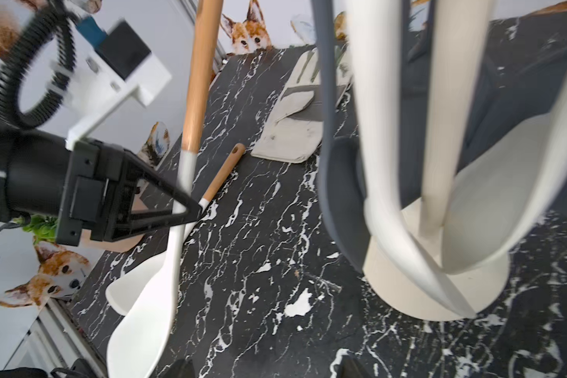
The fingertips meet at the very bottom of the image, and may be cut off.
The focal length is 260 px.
Query: Left or right: where is the white spatula near [138, 340] relative to the jaws?
Result: left
Query: How far ahead of the fingertips is the white spatula near [138, 340], measured along the gripper's pointing direction? Measure in millimetres.
Result: around 119 mm
